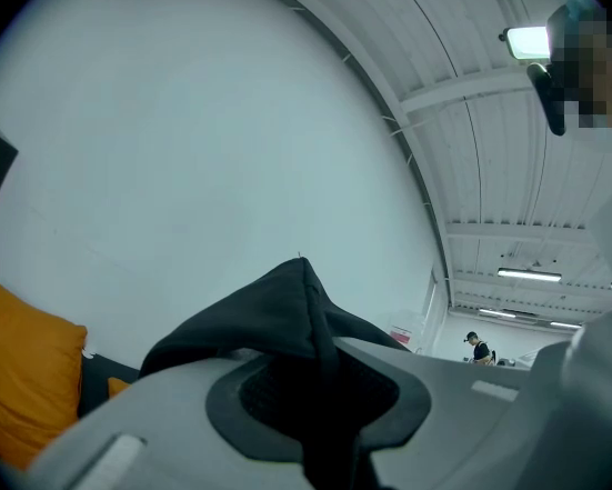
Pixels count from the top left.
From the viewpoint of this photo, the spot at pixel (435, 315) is 3.32 meters away.
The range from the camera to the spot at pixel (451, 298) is 3.78 meters.
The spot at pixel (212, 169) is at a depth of 0.51 meters.
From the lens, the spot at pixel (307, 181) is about 0.76 meters away.
